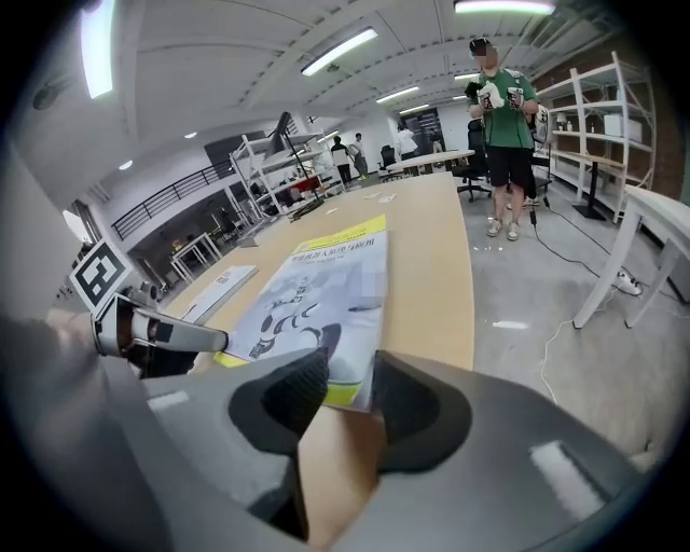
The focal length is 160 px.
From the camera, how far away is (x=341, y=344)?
0.403ft

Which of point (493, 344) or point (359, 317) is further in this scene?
point (493, 344)

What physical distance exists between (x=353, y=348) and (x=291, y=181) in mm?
3041

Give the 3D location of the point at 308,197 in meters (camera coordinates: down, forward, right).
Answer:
(-1.433, 2.969, -0.777)

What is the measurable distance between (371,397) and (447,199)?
38.0cm

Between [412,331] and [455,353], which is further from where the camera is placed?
[412,331]

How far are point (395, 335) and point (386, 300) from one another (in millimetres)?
39

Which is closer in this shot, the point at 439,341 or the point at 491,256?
the point at 439,341

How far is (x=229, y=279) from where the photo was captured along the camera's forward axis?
34.1 cm

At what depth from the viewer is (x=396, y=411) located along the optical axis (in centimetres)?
7.6

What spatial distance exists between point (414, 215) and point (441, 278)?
19.3 cm

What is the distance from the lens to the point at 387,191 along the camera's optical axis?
1.723 feet

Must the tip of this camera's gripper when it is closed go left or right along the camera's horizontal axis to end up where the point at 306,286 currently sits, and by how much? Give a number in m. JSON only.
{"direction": "left", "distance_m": 0.047}

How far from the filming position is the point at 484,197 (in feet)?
6.411

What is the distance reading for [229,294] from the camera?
0.947 ft

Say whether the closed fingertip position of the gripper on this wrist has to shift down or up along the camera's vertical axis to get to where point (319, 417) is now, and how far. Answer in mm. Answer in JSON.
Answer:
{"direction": "down", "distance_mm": 43}

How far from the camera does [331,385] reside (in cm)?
10.1

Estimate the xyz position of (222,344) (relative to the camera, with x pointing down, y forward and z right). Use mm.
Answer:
(86, 154, -149)

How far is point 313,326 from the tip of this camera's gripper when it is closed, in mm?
48

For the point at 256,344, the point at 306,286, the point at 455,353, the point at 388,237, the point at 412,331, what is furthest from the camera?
the point at 388,237

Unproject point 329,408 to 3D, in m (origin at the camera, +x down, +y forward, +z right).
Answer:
(0.092, 0.090, -0.013)

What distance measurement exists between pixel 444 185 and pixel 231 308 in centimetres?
58.8

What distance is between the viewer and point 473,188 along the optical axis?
194.2 centimetres

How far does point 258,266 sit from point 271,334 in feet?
0.873

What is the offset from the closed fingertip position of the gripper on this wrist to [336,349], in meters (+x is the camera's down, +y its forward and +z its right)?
(0.009, 0.014, -0.002)

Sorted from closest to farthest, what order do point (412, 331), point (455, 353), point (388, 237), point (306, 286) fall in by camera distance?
point (455, 353) → point (412, 331) → point (306, 286) → point (388, 237)

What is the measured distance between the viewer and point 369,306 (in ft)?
0.472
